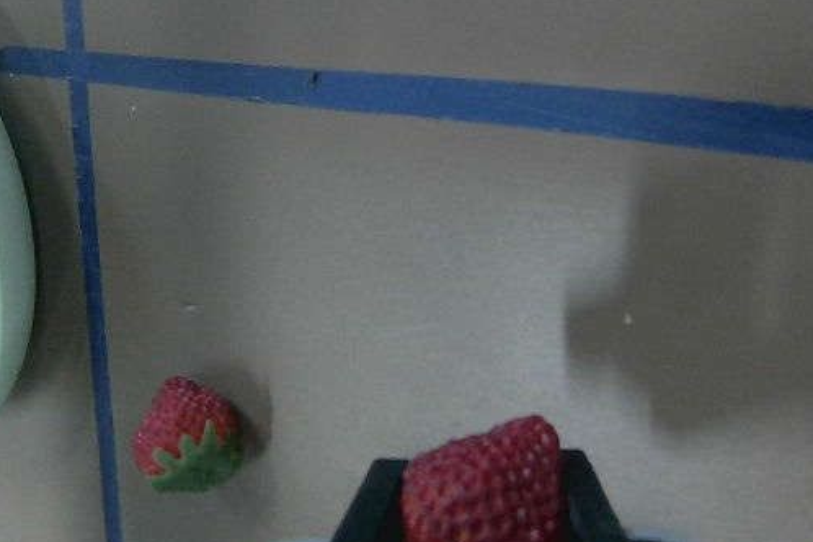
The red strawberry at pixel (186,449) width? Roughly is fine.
3 cm

